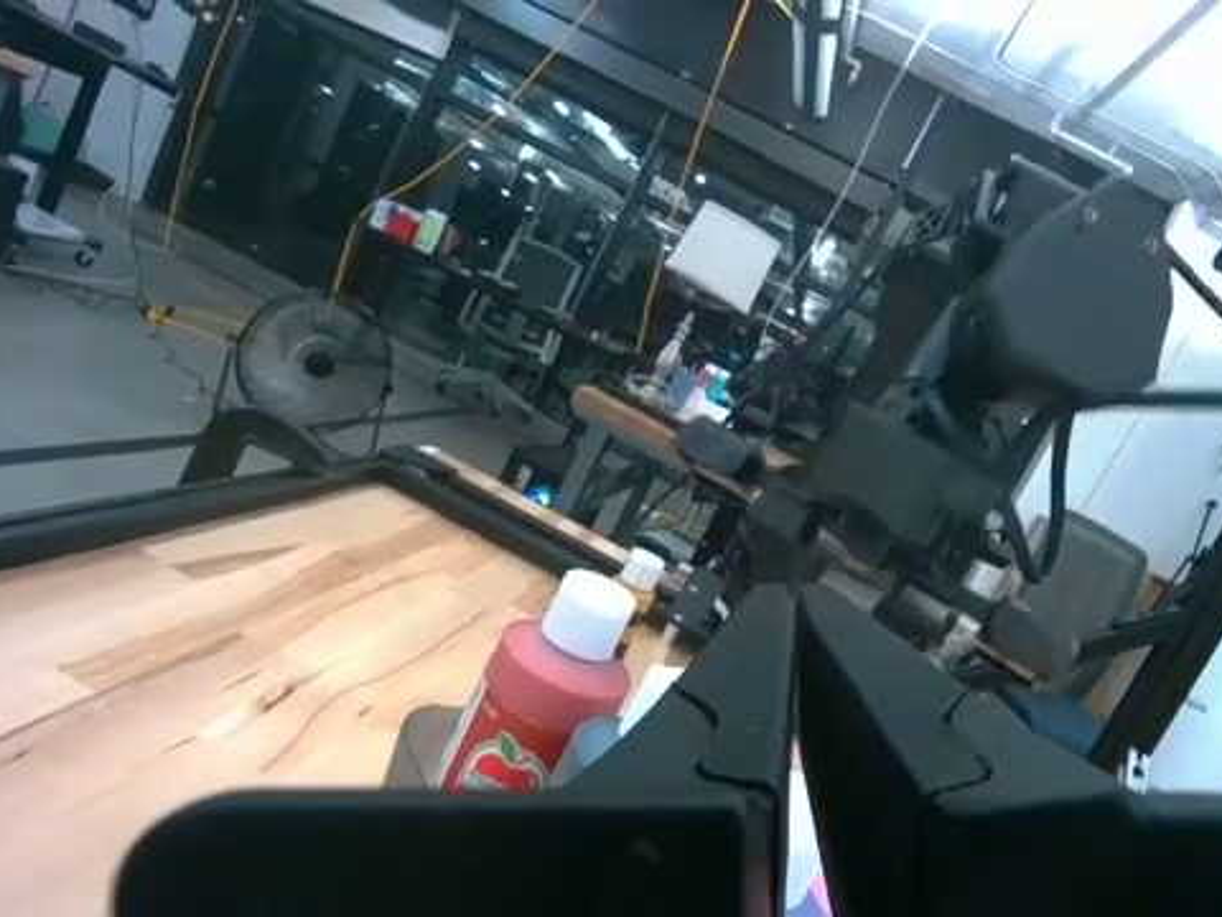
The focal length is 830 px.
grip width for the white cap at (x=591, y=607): 2.5 cm
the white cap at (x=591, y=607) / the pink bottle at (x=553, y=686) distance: 2.8 cm
